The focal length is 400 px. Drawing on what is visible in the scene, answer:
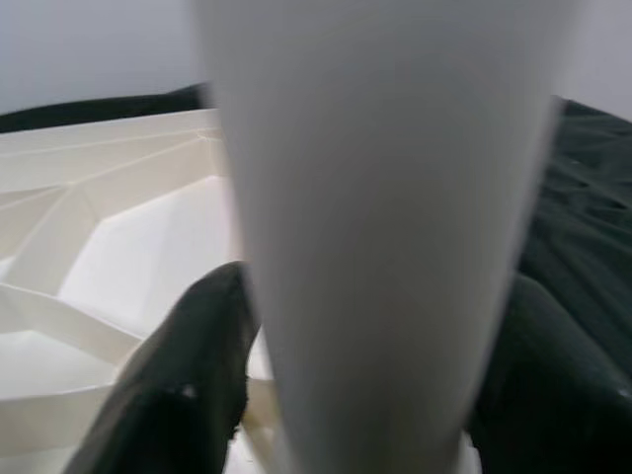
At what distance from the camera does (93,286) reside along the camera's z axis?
0.212 metres

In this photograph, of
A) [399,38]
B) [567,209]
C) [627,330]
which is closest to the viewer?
[399,38]

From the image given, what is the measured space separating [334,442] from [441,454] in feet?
0.059

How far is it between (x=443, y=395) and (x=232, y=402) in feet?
0.109

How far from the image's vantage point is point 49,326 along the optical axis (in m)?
0.193

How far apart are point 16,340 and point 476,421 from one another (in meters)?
0.210

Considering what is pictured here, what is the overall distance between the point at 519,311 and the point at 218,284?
0.168 feet

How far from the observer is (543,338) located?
61mm

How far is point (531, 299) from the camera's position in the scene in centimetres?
6.6

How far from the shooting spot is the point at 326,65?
2.06 inches

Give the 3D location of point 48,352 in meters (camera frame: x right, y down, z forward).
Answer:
(-0.120, 0.053, 0.182)

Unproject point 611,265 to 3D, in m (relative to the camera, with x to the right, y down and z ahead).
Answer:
(0.151, 0.015, 0.203)

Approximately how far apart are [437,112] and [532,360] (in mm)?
39

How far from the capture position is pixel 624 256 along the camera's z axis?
20.8cm

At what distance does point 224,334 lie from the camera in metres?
0.065

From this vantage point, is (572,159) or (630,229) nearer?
(630,229)

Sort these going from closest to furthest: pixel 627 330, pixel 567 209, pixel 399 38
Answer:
1. pixel 399 38
2. pixel 627 330
3. pixel 567 209

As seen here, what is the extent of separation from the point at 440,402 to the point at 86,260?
23.1 centimetres

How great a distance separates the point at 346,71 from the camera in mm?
52

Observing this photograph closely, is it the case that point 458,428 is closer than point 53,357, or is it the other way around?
point 458,428

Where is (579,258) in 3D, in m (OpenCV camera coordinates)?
(0.138, 0.012, 0.209)

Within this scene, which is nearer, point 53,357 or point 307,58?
point 307,58

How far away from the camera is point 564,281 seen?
0.195m
